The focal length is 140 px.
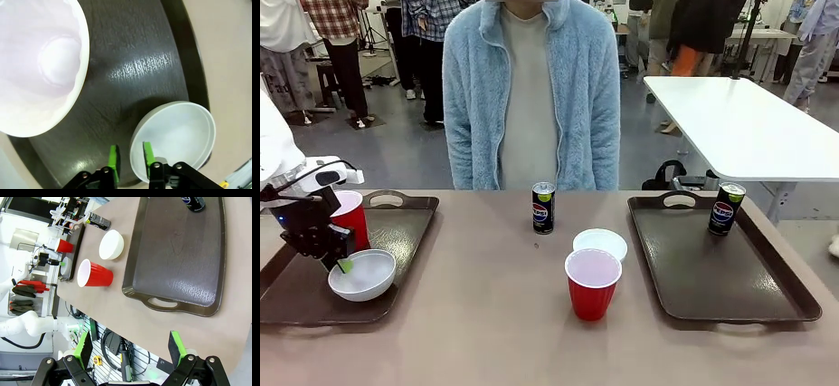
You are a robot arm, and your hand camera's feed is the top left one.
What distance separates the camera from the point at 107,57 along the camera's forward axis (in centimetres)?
16.6

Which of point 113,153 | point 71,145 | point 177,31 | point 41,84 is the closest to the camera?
point 113,153

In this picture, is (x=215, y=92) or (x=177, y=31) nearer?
(x=177, y=31)

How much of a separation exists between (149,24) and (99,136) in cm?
16.0

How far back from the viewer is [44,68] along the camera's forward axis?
0.15 metres

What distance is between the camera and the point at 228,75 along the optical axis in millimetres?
195

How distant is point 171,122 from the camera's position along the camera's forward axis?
17.3 cm

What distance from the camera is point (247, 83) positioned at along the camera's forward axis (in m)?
0.20

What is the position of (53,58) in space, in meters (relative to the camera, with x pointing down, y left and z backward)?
(-0.046, 0.087, -0.154)

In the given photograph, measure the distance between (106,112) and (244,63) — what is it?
0.26 m

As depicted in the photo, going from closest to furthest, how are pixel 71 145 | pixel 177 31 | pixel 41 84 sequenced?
pixel 41 84, pixel 177 31, pixel 71 145

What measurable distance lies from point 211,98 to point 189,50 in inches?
3.50

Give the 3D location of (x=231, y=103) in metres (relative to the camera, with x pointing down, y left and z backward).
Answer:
(0.011, -0.190, -0.207)

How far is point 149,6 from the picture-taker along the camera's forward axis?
15.8 cm

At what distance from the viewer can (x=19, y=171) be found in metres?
0.18

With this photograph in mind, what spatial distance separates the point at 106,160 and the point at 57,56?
0.523ft

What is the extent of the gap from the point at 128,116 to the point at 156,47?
3.78 inches

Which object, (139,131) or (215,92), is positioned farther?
(215,92)

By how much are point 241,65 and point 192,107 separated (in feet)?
0.50

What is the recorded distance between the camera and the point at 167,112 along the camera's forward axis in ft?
0.54

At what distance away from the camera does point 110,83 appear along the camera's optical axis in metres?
0.17

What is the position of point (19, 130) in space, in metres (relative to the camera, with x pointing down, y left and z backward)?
(0.020, 0.065, -0.068)
